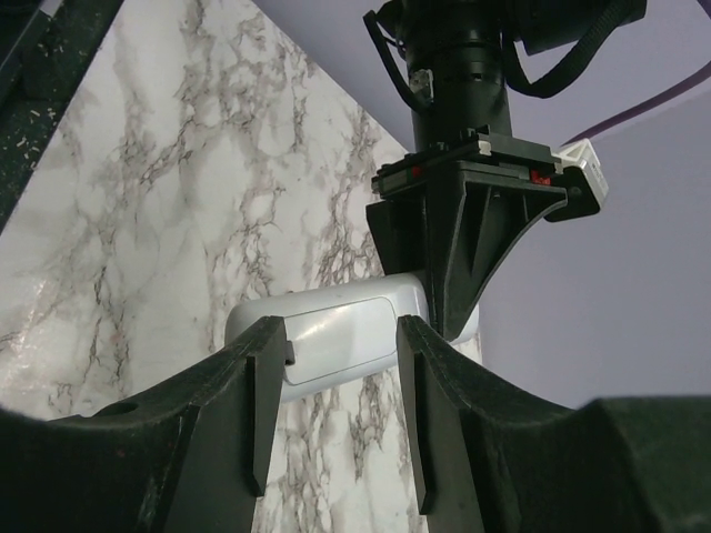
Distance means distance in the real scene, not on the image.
<question>Measure the straight-line distance from pixel <433, 496> to pixel <0, 243>.</question>
<answer>~329 millimetres</answer>
<question>What is the distance between the camera and pixel <433, 496>?</question>
<answer>About 87 millimetres.</answer>
<question>Next, the distance between pixel <378, 98> and pixel <611, 64>.</question>
<answer>Just about 371 millimetres.</answer>
<question>Camera distance of pixel <230, 272>?</question>
<answer>The depth is 423 millimetres.</answer>
